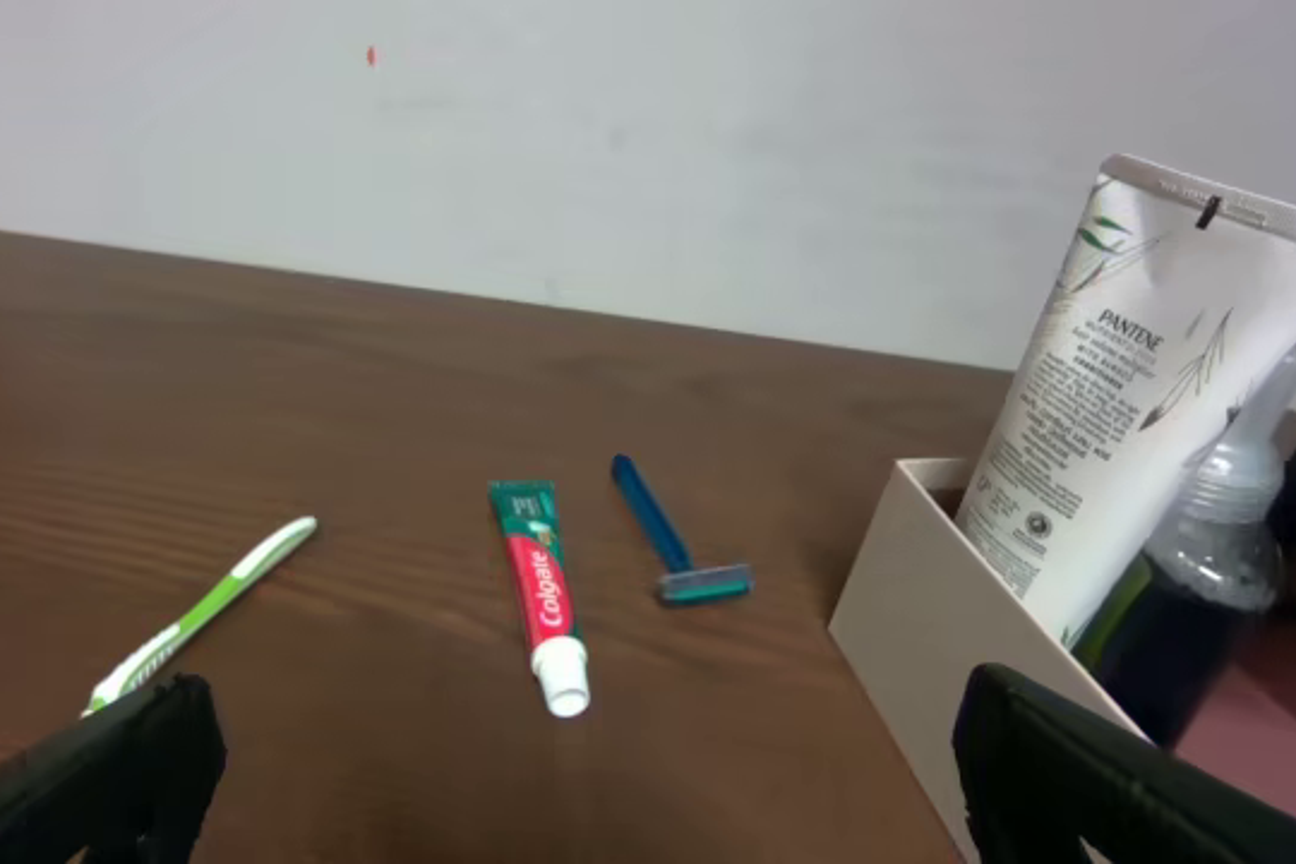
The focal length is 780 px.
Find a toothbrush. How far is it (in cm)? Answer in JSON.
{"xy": [145, 663], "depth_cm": 28.8}
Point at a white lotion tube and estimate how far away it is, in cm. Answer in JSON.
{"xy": [1191, 296], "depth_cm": 20.8}
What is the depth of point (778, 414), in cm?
51.5
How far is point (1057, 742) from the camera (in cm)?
7.6
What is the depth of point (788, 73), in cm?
51.4
